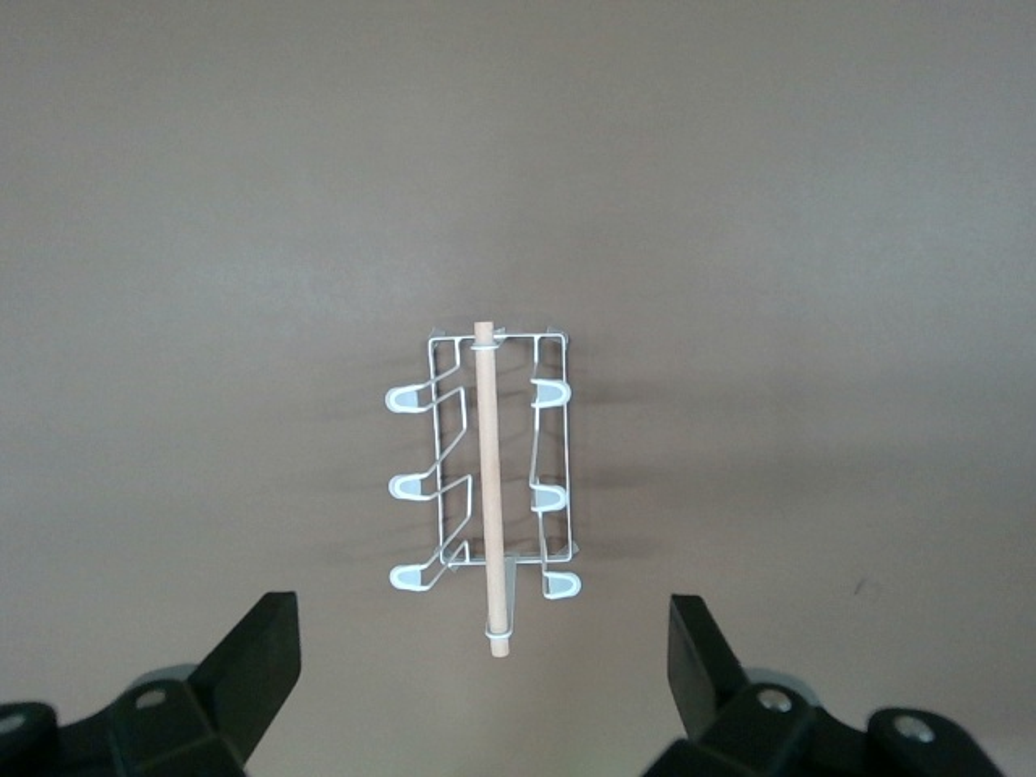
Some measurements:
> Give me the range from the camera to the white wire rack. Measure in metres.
0.632 metres
